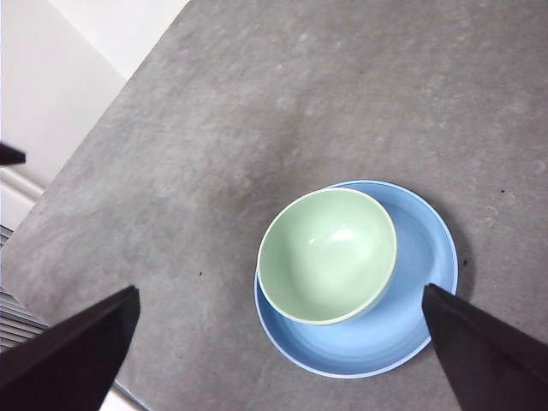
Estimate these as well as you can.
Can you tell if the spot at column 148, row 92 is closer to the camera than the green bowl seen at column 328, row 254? No.
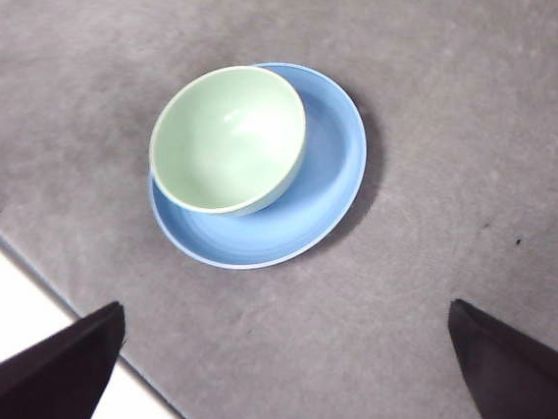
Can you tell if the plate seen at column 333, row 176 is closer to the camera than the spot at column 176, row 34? Yes.
